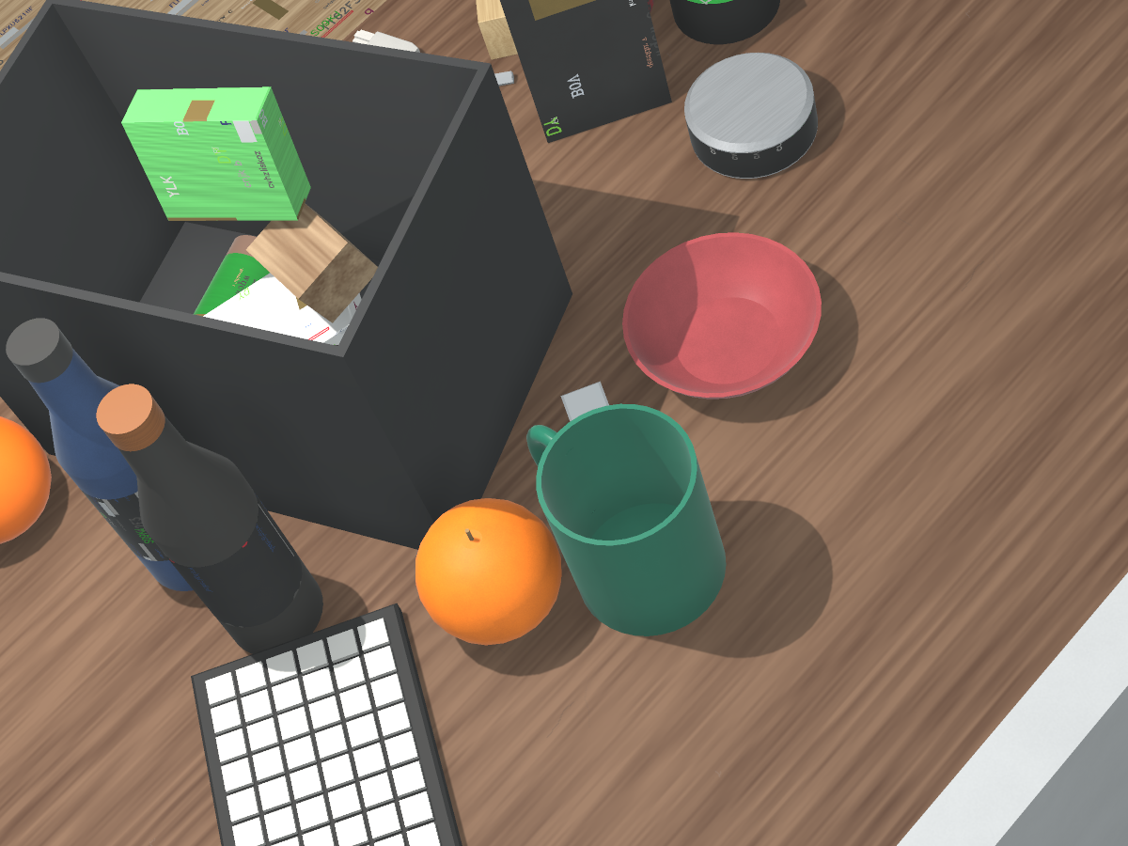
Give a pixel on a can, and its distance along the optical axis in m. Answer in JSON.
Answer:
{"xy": [751, 115], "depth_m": 1.254}

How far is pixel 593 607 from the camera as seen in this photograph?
43.63 inches

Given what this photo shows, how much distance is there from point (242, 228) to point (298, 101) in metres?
0.18

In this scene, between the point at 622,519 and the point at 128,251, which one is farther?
the point at 128,251

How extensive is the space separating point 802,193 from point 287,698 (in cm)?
46.1

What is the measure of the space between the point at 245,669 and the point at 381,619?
8.5cm

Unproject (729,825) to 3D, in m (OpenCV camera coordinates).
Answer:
(0.089, 0.216, 1.040)

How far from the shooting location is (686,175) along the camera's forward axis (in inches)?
50.55

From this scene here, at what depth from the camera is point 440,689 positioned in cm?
112.0

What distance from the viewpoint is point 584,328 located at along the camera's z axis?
1.24 metres

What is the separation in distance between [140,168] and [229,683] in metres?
0.37

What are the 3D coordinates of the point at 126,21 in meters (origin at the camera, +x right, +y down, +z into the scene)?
(-0.262, -0.241, 1.160)

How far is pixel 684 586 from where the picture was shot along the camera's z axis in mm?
1075

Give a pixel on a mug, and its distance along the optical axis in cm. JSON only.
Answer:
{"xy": [625, 497], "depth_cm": 114.3}

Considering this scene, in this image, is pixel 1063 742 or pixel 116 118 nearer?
pixel 1063 742

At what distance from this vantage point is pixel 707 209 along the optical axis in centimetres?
126.5

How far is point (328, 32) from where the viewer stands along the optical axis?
2.46m

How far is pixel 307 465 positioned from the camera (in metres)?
1.12

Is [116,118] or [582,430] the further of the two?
[116,118]
